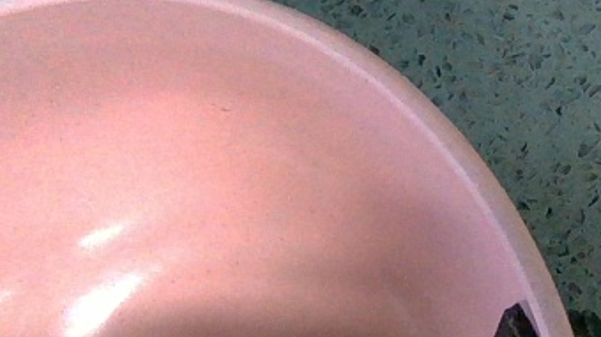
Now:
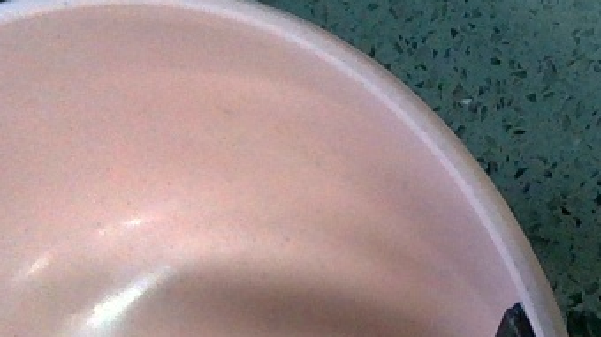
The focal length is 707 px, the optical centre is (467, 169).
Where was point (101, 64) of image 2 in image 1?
moved
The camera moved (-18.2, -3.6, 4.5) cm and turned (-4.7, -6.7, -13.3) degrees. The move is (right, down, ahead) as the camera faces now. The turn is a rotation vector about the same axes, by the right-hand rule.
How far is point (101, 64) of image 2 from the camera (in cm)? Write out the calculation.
Same point in image 1: it moved, so can't triangulate
Estimated depth ~ 10.7 cm
